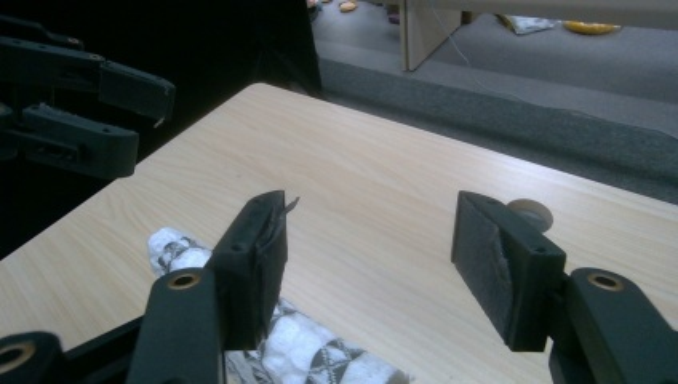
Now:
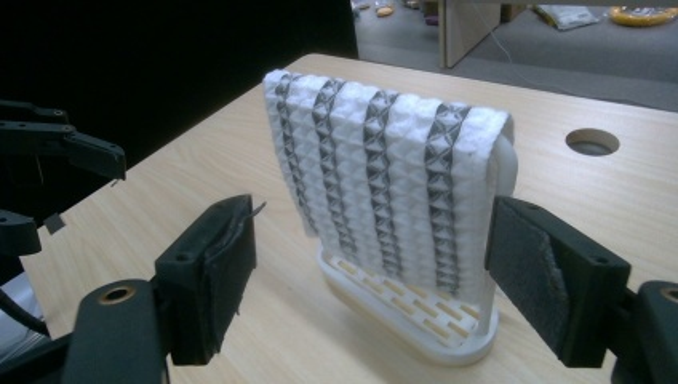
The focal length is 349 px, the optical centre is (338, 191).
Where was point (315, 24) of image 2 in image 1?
[272, 28]
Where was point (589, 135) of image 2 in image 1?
[527, 205]
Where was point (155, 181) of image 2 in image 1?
[79, 243]
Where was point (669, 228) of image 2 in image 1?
hidden
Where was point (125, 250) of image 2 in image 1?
hidden
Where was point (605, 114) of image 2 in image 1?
[542, 181]
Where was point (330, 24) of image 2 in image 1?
[287, 28]
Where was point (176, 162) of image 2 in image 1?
[104, 218]
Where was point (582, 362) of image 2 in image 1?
on the gripper
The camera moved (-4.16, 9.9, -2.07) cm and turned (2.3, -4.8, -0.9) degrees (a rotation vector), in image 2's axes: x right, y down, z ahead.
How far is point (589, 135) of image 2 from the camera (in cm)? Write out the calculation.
Same point in image 1: (527, 205)
Lens distortion: small
With the camera's turn undone = (527, 205) rotated by (-2.3, 4.8, 0.9) degrees = (567, 224)
Parallax in y = 224 − 135 = 89 px
Pixels from centre = 224 − 191 = 33 px
Depth = (focal length × move down − pixels from centre × move ahead) / parallax = (349 × 9.9 − 33 × (-2.07)) / 89 = (3455.1 − (-68.31)) / 89 = 3523.41 / 89 = 39.6 cm
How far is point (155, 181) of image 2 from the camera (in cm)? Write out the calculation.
Same point in image 1: (79, 243)
Lens distortion: small
With the camera's turn undone = (79, 243) rotated by (-2.3, 4.8, 0.9) degrees = (120, 250)
Parallax in y = 250 − 181 = 69 px
Pixels from centre = 250 − 191 = 59 px
Depth = (focal length × move down − pixels from centre × move ahead) / parallax = (349 × 9.9 − 59 × (-2.07)) / 69 = (3455.1 − (-122.13)) / 69 = 3577.23 / 69 = 51.8 cm
